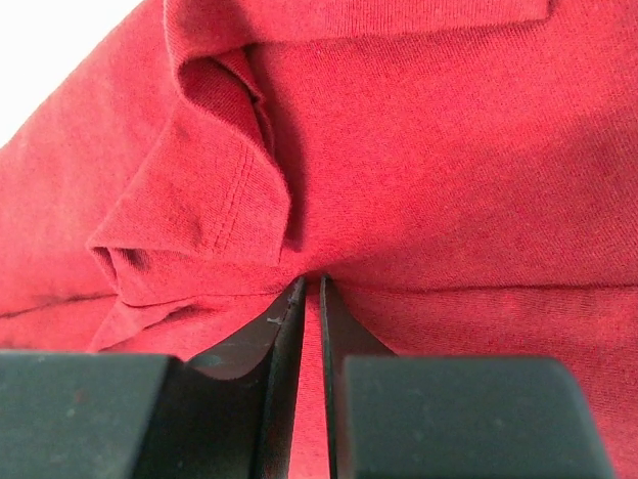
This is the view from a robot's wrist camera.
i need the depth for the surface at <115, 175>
Approx. 16.4 centimetres.
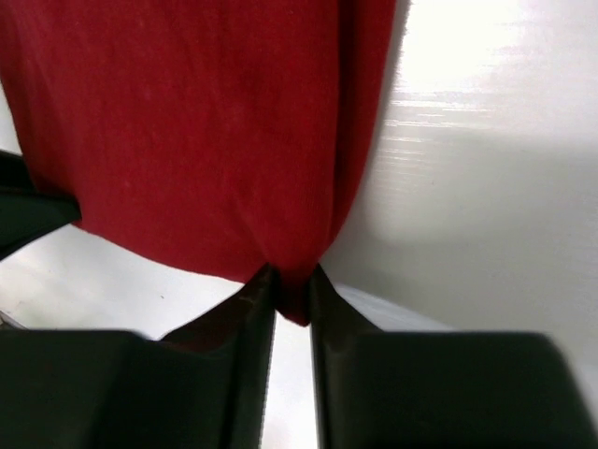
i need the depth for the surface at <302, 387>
Approx. 19.6 centimetres.
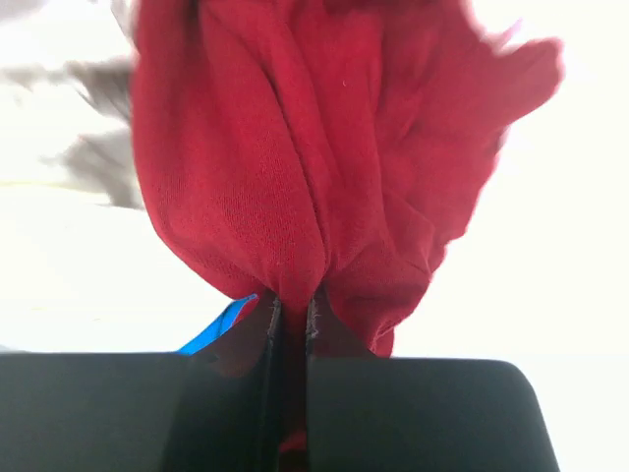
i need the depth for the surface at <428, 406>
Approx. 3.1 centimetres.
